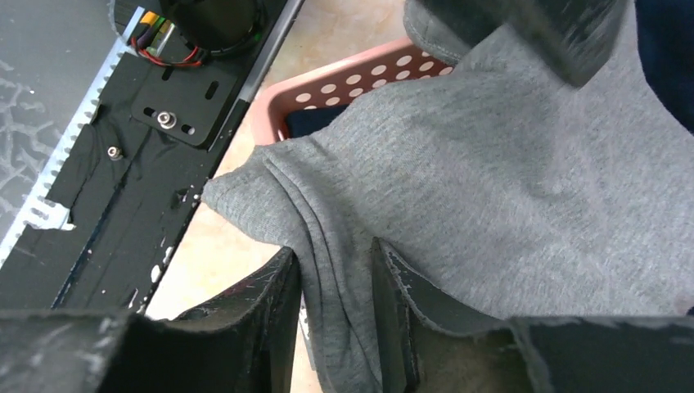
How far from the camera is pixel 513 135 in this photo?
5.78 inches

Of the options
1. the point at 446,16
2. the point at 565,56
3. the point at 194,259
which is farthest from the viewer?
the point at 194,259

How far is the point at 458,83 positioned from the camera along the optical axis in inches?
5.65

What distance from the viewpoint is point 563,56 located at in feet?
0.272

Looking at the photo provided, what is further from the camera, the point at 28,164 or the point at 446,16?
the point at 28,164

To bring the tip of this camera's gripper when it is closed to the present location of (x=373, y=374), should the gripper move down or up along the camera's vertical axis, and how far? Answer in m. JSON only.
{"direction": "down", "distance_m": 0.046}

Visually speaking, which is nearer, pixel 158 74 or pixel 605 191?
pixel 605 191

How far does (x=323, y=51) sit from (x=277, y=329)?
23.9cm

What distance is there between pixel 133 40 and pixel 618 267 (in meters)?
0.358

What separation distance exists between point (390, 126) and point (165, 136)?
0.210 metres

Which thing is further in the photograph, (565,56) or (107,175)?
(107,175)

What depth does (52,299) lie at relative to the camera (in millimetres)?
261

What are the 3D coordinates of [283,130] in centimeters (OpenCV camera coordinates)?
(-3.6, -3.8, 19.7)

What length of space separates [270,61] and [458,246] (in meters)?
0.217

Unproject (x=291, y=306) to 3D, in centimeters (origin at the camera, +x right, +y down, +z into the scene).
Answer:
(-1.8, 3.5, 11.6)

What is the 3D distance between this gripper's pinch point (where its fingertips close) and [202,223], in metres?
0.156

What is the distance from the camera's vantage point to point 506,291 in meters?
0.141

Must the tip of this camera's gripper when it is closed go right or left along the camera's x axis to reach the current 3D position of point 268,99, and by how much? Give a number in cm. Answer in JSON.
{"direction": "left", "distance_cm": 3.8}

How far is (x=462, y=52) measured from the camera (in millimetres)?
141

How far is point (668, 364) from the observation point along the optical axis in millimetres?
32

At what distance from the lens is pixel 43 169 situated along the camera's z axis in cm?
27.7

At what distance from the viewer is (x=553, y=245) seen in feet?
0.487

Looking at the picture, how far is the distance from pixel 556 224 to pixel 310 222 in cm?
10.5

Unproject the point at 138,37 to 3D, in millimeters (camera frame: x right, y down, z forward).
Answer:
(-169, -131, 284)

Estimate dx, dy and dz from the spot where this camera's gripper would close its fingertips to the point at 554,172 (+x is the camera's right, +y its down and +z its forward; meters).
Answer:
(0.095, -0.032, 0.005)

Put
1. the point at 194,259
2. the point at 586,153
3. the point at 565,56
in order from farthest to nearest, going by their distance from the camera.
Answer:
the point at 194,259 → the point at 586,153 → the point at 565,56
